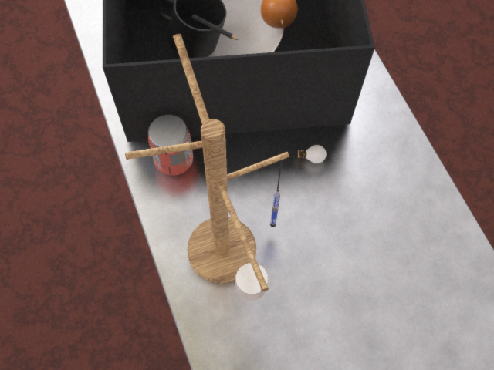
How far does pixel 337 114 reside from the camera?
1067 mm

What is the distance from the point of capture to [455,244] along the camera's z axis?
1.006m

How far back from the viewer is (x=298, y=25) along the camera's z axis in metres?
1.192

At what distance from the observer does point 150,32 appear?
118.1cm

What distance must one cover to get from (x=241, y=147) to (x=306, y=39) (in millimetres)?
267

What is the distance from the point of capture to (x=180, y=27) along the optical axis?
1.021 metres

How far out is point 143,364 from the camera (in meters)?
1.661

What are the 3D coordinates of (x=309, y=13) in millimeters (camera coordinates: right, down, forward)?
(124, -339, 1206)

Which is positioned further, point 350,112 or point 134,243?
point 134,243

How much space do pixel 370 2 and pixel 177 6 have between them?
1332 millimetres

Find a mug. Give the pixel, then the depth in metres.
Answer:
[191, 35], 1.025 metres

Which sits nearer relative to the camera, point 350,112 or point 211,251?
point 211,251

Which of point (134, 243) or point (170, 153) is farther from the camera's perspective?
point (134, 243)

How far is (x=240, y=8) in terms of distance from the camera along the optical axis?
44.41 inches

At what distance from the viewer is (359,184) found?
3.447 feet

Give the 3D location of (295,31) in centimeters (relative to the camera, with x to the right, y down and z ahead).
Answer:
(9.4, -29.9, 118.6)

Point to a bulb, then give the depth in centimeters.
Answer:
[313,153], 104.3 centimeters

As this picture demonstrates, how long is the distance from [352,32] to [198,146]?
1.540 ft

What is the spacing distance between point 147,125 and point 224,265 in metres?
0.273
